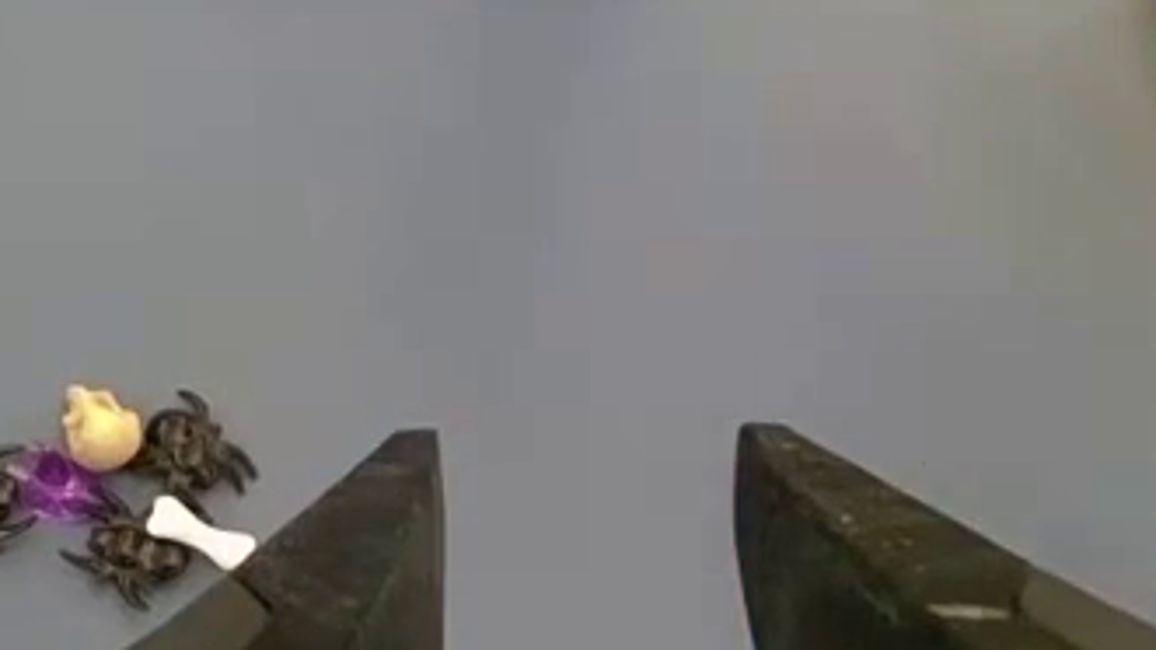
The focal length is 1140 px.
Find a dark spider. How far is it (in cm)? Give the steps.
Location: (186, 452)
Edges: (153, 416), (212, 485)
Size in the image = √((212 - 153)² + (485 - 416)²) = 91 px
True size ≈ 2.2 cm
Depth = focal length · true size / size in the image = 1140 · 2.2 / 91 = 27.6 cm
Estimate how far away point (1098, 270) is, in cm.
37.5
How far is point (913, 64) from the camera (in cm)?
40.8
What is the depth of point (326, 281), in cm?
30.3
